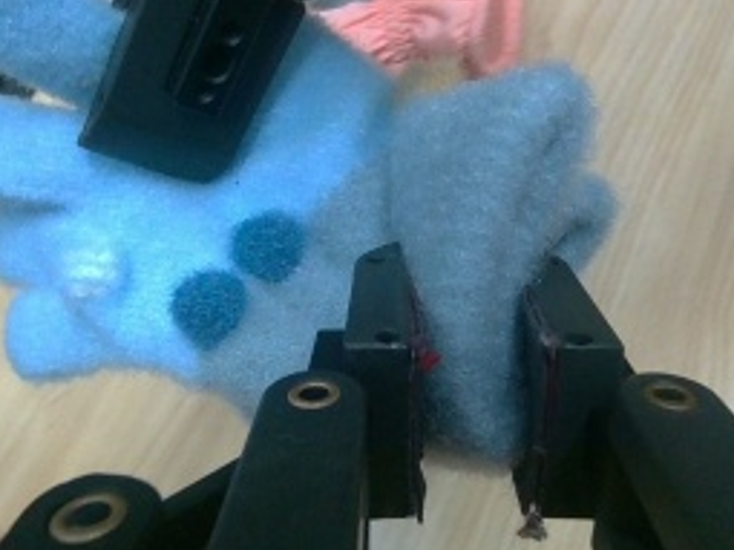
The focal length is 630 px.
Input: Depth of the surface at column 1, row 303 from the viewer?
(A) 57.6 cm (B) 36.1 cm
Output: (B)
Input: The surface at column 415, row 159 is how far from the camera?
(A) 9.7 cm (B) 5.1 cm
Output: (A)
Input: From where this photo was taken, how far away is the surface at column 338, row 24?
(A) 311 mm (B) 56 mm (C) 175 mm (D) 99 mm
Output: (A)
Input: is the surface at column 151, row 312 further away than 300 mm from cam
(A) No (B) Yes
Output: (A)
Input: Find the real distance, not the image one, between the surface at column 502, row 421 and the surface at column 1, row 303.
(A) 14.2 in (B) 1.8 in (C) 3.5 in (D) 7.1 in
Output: (A)
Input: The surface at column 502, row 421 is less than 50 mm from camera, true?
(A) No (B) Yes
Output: (A)
